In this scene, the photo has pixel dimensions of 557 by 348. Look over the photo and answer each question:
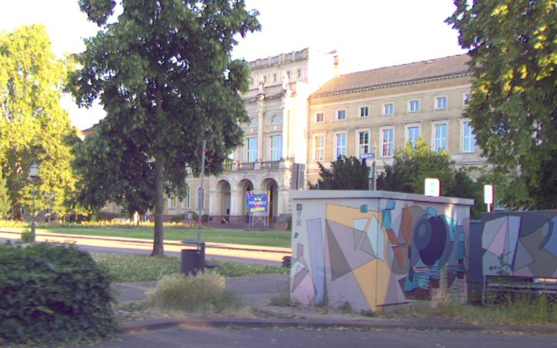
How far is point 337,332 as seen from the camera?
8152 millimetres

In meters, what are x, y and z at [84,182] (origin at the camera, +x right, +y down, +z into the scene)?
(-5.12, 0.20, 16.89)

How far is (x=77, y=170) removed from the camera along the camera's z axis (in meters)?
16.8

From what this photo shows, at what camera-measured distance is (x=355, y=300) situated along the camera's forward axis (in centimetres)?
987

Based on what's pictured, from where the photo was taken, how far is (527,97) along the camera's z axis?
112 feet

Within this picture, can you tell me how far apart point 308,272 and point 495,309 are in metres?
2.74

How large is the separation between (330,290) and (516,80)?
93.2ft

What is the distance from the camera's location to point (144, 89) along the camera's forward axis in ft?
58.3

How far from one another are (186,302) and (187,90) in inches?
381

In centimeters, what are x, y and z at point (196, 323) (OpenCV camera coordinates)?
(-105, 184, 829)

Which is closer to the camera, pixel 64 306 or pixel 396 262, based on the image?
pixel 64 306

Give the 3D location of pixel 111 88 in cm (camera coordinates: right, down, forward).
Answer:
(-468, -234, 1818)

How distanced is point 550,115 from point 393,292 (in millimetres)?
27293

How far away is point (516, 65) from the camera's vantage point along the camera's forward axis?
34824 mm

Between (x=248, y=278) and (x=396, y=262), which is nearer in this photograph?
(x=396, y=262)

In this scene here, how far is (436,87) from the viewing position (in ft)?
270

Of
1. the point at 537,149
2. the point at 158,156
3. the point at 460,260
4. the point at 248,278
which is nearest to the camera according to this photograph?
the point at 460,260

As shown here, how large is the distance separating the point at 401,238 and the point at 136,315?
4.14m

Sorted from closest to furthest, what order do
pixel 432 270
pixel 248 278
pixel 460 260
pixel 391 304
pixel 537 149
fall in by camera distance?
pixel 391 304, pixel 432 270, pixel 460 260, pixel 248 278, pixel 537 149

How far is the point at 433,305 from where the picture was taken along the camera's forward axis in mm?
10424

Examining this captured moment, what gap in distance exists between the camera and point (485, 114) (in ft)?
121

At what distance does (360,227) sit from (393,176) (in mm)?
33412

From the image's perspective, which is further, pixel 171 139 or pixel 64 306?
pixel 171 139
